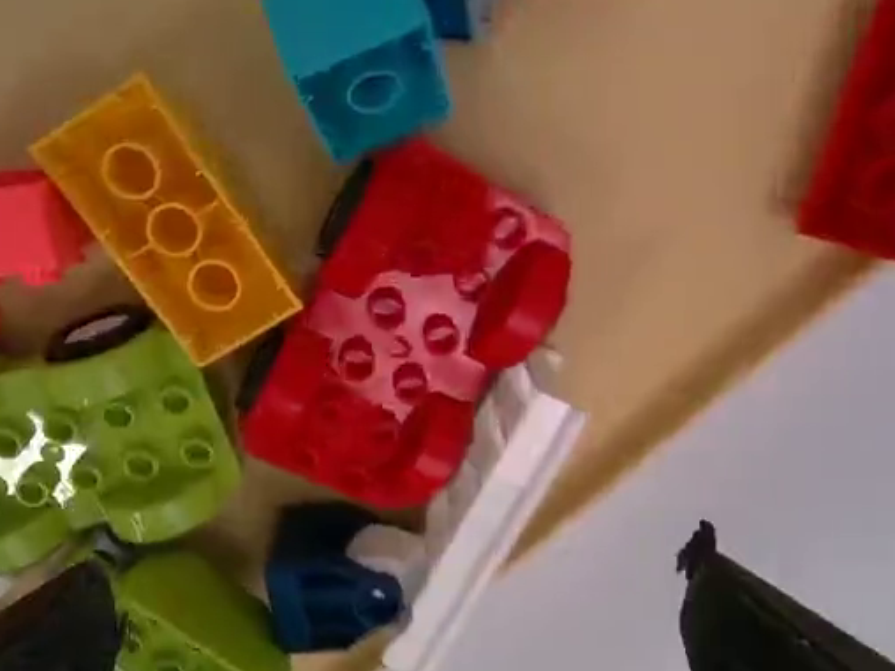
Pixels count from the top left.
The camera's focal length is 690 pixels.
- Sorting the red wheeled block near <392, 339> and the green wheeled block near <50, 446> by pixel x in descending order, which comes first, the green wheeled block near <50, 446> or the red wheeled block near <392, 339>?
- The red wheeled block.
- If the arm must stay on the far side of the orange block near <171, 224> from the red wheeled block near <392, 339>, which side of the orange block near <171, 224> should it be on, right or left?
- Left.
